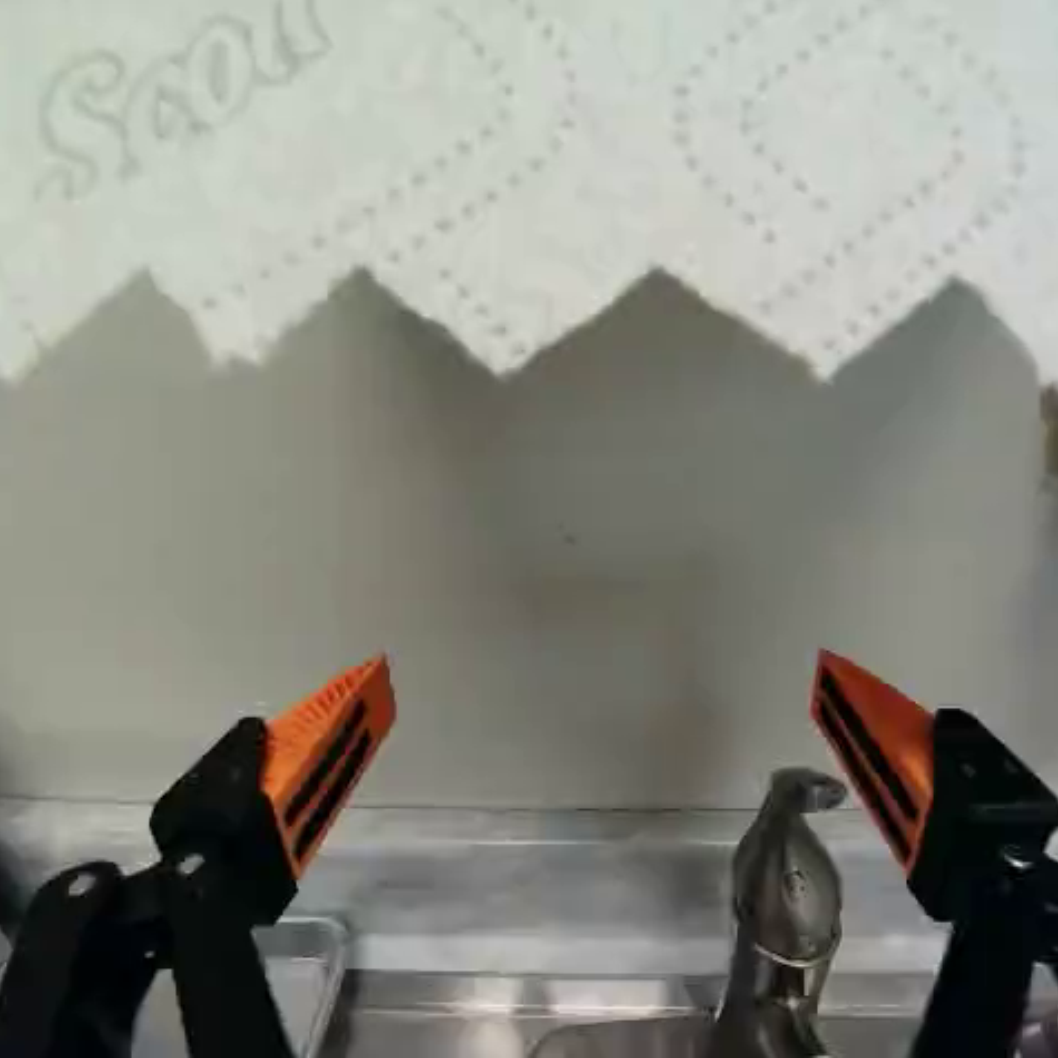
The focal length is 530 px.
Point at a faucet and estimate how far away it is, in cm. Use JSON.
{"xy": [787, 878], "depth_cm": 22.0}
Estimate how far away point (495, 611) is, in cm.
30.0
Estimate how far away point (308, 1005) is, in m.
0.334
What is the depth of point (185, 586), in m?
0.296
